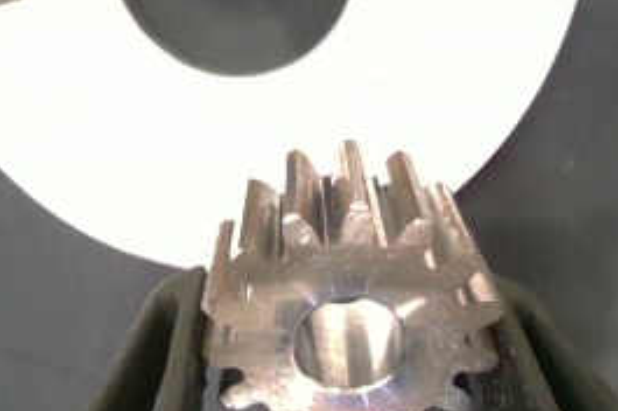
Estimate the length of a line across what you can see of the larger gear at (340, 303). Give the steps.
True size ≈ 3.8 cm
Opposite edges: (205, 348), (479, 257)
Size in the image = √((479 - 205)² + (348 - 257)²) = 289 px
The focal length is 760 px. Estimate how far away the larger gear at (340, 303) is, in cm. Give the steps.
Distance = focal length × true size / size in the image = 760 × 3.8 / 289 = 10.0 cm
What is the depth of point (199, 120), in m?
0.167
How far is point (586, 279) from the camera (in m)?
0.187
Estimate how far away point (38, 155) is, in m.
0.170
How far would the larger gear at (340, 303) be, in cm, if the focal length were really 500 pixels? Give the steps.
Distance = focal length × true size / size in the image = 500 × 3.8 / 289 = 6.6 cm
